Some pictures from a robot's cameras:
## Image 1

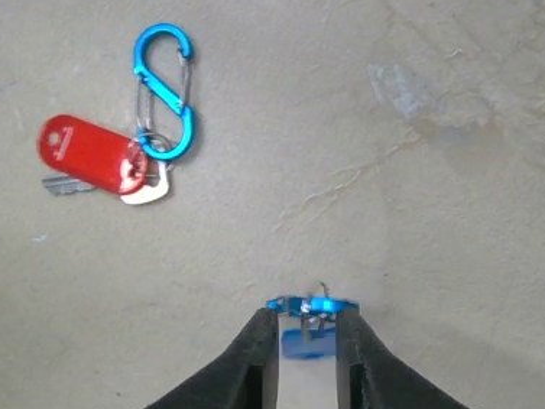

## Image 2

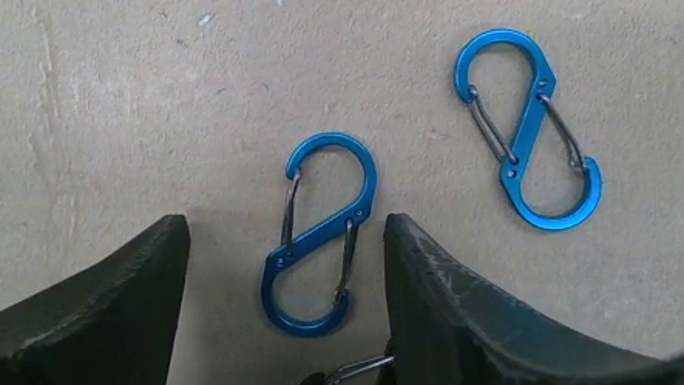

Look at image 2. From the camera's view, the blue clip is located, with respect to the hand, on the right.
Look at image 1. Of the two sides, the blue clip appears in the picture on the left.
